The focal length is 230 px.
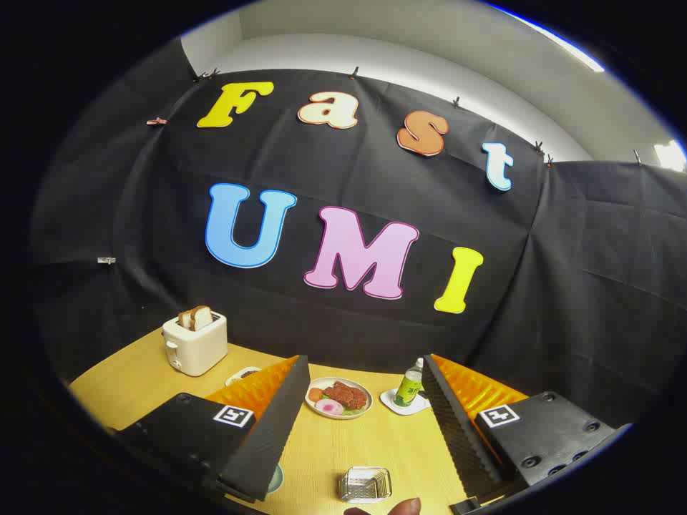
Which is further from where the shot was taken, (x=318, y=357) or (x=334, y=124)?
(x=318, y=357)

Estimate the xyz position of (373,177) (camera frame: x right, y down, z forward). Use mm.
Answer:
(90, -290, 697)

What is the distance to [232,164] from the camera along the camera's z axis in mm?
663

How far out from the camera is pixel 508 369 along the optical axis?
2.228 feet

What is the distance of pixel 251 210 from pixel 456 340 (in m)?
0.911

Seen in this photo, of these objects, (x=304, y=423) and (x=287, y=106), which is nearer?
(x=304, y=423)

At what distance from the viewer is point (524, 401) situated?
0.173ft

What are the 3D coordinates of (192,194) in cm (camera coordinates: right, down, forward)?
(-53.4, -25.2, 66.7)

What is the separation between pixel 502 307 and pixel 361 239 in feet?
2.191

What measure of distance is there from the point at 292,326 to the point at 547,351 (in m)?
0.975

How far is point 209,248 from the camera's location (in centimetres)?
69.6

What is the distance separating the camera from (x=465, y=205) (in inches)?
28.71

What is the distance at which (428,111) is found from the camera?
681 millimetres

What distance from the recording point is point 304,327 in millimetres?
748

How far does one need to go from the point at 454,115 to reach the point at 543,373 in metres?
1.236

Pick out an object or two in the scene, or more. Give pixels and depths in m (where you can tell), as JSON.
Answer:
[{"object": "wooden table", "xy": [351, 448]}, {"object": "white dish", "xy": [402, 404], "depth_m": 0.517}]

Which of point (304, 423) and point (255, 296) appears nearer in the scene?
point (304, 423)

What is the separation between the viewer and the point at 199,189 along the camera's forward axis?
26.24 inches
